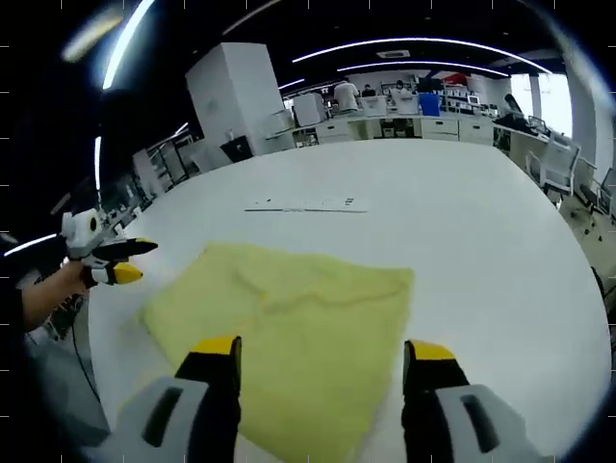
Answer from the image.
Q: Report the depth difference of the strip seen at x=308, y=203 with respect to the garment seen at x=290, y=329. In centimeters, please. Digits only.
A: 21.8
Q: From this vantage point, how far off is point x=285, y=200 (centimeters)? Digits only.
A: 44.8
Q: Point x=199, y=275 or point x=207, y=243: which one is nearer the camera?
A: point x=199, y=275
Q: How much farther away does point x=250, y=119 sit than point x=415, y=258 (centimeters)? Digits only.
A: 169.2
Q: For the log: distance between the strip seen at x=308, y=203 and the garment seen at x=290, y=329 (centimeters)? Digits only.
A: 27.6
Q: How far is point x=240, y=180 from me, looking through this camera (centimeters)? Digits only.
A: 73.9
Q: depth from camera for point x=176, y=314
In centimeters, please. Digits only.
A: 23.8
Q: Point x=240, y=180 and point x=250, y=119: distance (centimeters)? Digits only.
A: 173.9
